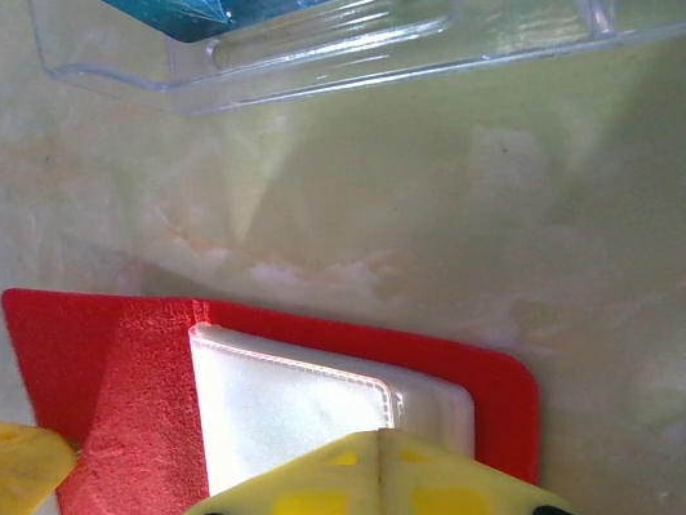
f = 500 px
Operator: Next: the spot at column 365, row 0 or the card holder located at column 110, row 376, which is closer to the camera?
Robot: the spot at column 365, row 0
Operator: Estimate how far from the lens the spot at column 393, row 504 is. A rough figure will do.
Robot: 6 centimeters
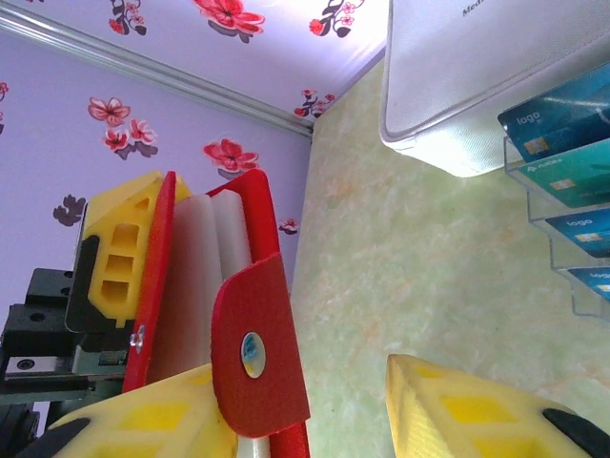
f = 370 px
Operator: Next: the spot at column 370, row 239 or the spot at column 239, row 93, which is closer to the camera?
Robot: the spot at column 370, row 239
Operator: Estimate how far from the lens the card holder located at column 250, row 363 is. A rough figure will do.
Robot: 8 centimeters
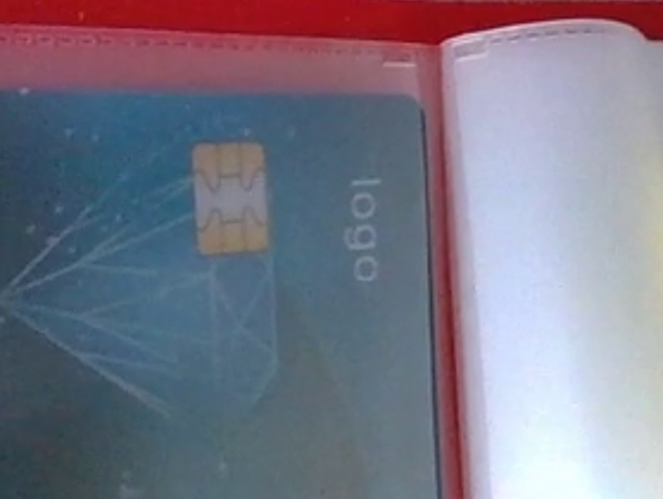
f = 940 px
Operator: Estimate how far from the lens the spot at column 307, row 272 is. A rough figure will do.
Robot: 10 centimeters
